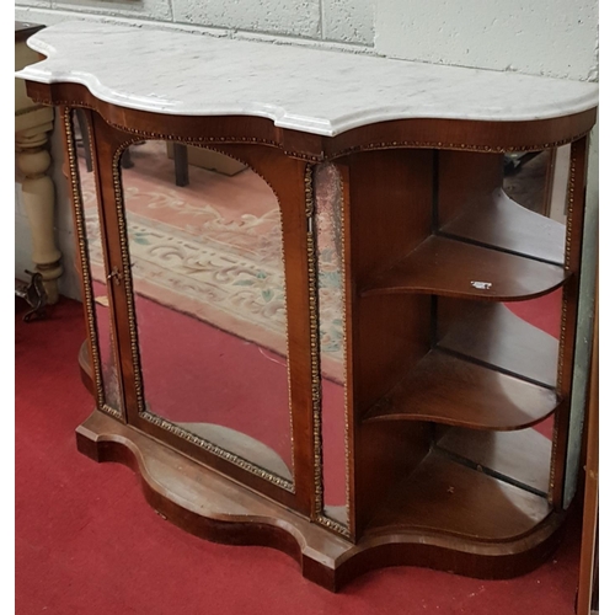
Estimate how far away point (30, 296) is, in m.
2.977
